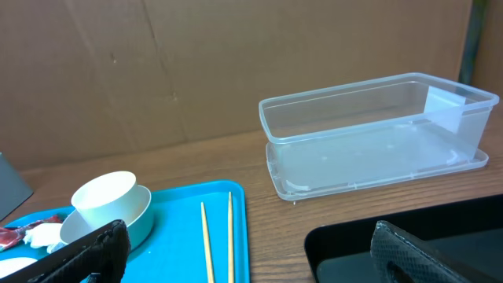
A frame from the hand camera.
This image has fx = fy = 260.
(1) Find the left/right offset of the black tray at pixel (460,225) relative to the tips of the gripper.
[A] right by 229 mm [B] left by 229 mm
Solution: [A] right by 229 mm
(2) Align with the white cup at pixel (112,188): left or right?
[A] right [B] left
Solution: [B] left
(3) How far ahead of the fingertips, along the gripper's axis, is the white cup at pixel (112,188)?
[A] 23 mm [B] 49 mm [C] 103 mm [D] 217 mm
Solution: [D] 217 mm
(4) How much farther forward along the gripper's pointing direction is the black tray than the fingertips?
[A] 204 mm [B] 68 mm [C] 142 mm [D] 98 mm
Solution: [C] 142 mm
